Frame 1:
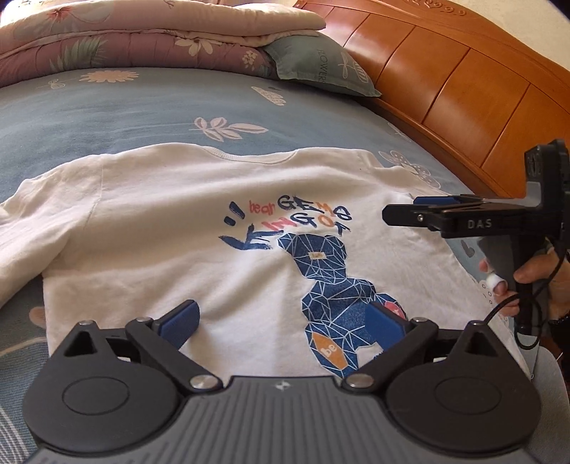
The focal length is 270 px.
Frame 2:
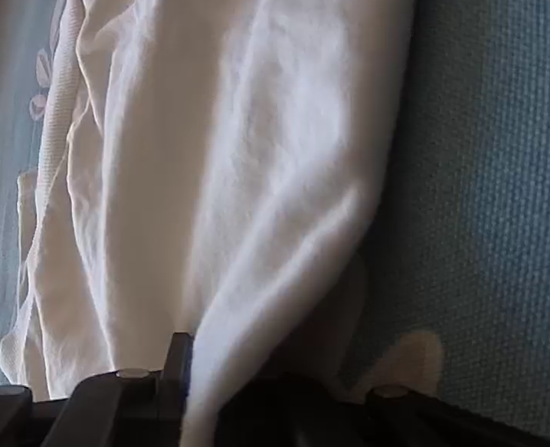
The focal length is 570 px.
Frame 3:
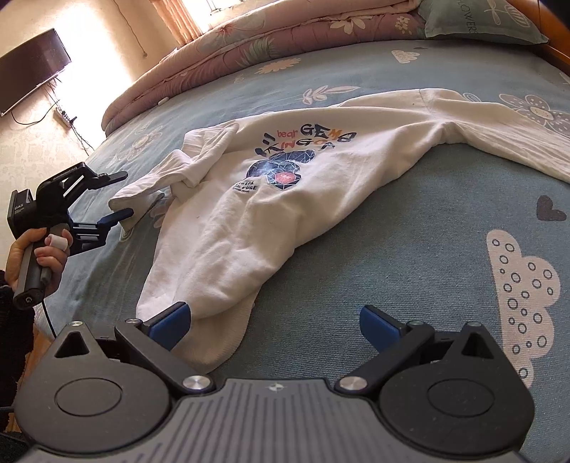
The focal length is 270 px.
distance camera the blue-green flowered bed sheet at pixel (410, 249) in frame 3 19.5 cm from the camera.
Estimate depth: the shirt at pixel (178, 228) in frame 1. I'd estimate 18.6 cm.
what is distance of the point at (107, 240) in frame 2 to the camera About 17.6 cm.
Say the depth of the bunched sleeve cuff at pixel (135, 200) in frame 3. It's 34.2 cm away.
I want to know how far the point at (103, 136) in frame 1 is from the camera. Around 26.0 cm.
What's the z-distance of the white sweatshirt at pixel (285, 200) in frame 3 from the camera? Approximately 21.8 cm.
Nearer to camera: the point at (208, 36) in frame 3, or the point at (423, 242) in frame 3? It's the point at (423, 242) in frame 3.
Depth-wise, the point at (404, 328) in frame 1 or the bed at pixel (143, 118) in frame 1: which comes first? The point at (404, 328) in frame 1 is nearer.
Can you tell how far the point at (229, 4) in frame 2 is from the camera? Looks like 15.8 cm.
